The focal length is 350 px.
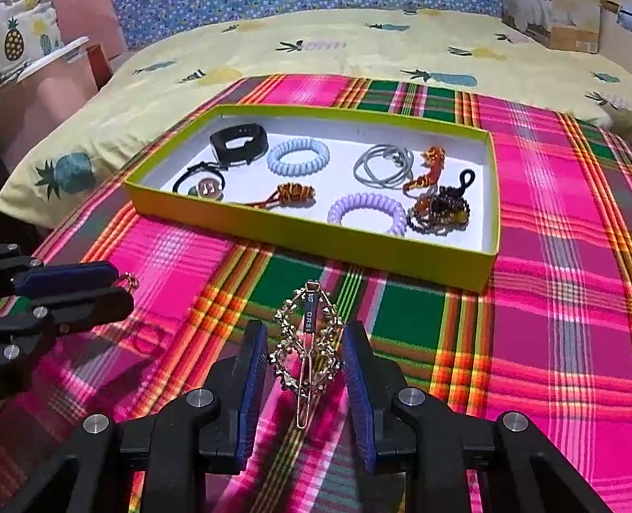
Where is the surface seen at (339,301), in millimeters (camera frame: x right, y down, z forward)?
(13, 26, 199)

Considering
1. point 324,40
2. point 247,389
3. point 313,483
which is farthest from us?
point 324,40

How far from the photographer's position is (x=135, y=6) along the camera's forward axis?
3.463ft

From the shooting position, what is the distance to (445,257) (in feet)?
0.592

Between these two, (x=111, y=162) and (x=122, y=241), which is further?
(x=111, y=162)

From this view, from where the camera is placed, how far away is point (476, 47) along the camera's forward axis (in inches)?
32.83

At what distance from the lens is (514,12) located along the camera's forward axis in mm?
1039

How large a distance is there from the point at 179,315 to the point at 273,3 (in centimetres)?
143.7

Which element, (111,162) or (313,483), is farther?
(111,162)

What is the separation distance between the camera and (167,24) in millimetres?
1153

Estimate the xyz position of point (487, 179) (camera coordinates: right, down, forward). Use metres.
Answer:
(0.135, -0.059, 0.244)

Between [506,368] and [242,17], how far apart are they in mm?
1529

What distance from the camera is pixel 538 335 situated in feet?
0.552

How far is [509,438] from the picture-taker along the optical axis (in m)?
0.062

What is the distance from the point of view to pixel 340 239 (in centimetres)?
20.1

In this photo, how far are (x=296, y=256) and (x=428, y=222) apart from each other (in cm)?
9.2

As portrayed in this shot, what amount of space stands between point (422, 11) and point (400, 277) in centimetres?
146.1
